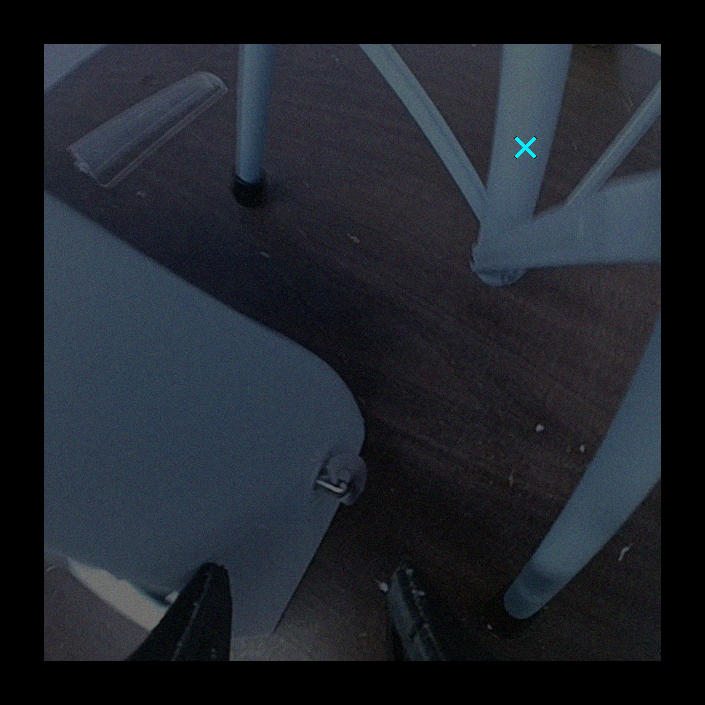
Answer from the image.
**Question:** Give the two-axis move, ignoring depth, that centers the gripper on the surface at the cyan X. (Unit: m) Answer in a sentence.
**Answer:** The alignment correction needed for the surface at the cyan X in the tool frame is 0.066 m to the right and 0.099 m up.

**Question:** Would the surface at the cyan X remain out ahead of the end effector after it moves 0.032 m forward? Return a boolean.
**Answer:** True

